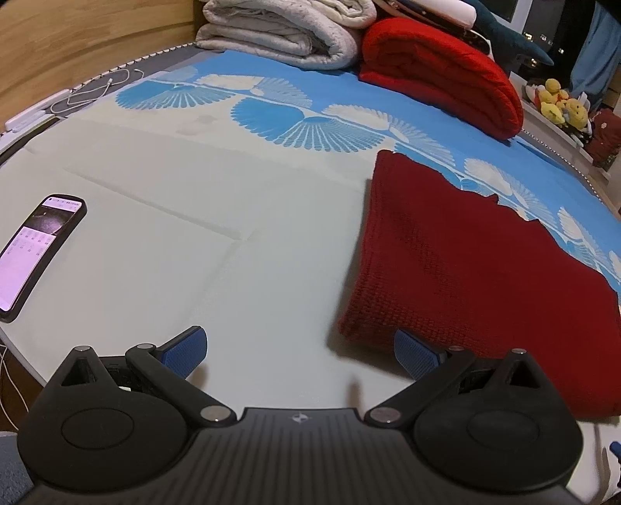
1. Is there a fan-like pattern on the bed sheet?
Yes, the sheet has a fan-like pattern on it.
2. Estimate the distance between the camera and pixel [194, 380]. Measure in mm.
186
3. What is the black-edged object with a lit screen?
It is a smartphone.
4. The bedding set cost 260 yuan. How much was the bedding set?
The bedding set cost 260 yuan.
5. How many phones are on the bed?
There is one phone on the bed.
